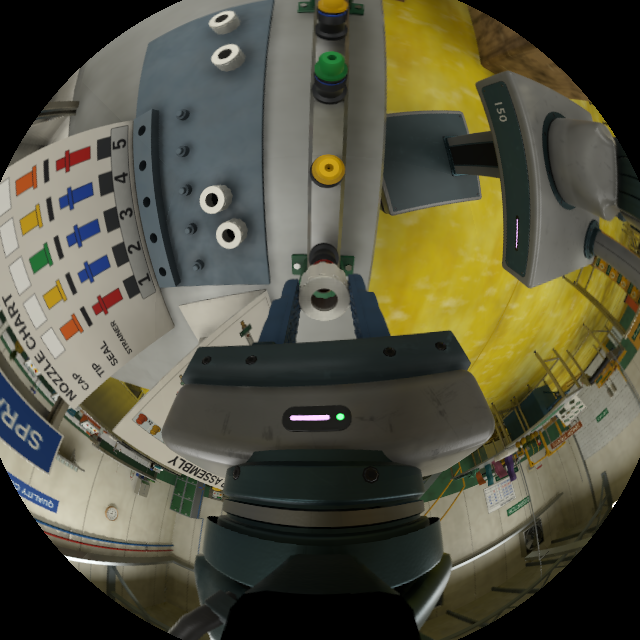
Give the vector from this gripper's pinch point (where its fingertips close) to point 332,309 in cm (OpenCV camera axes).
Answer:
(0.6, 1.8, -1.0)

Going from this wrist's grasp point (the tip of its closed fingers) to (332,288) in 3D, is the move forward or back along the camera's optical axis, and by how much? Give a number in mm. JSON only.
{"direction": "back", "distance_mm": 20}

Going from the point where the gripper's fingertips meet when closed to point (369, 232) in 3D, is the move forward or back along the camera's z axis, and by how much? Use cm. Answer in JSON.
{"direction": "forward", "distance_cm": 10.7}

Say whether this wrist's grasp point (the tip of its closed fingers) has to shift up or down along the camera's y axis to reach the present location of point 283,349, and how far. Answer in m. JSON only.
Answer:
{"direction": "down", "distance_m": 0.036}

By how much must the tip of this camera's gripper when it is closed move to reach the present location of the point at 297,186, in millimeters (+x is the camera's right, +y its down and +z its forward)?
(-32, -147, 70)

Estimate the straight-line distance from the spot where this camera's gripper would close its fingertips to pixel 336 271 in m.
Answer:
0.02

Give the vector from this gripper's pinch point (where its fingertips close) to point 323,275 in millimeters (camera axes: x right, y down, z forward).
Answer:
(-1, -4, -24)

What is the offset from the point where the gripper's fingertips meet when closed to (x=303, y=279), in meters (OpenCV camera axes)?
(-0.015, -0.004, -0.010)

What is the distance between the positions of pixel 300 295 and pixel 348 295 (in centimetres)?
3.4

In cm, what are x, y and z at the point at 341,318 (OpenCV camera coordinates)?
(3.7, -0.3, 35.9)

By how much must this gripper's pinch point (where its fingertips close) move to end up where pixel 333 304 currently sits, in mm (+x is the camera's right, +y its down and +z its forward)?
(7, 13, 4)

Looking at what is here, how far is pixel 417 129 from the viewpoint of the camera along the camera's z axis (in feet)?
1.67

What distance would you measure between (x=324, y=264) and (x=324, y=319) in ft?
0.14

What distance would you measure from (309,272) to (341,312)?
3.7 centimetres

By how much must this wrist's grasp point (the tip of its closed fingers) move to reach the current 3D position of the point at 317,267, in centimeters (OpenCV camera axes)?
(-0.5, -1.3, -1.0)

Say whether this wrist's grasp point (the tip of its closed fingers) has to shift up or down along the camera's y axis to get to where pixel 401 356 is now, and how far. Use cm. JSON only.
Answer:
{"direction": "down", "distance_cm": 3.8}

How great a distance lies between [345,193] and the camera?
237mm

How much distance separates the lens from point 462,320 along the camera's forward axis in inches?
54.15

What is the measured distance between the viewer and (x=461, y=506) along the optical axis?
9.502 feet

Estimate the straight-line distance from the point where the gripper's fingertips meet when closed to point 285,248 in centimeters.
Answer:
15.4
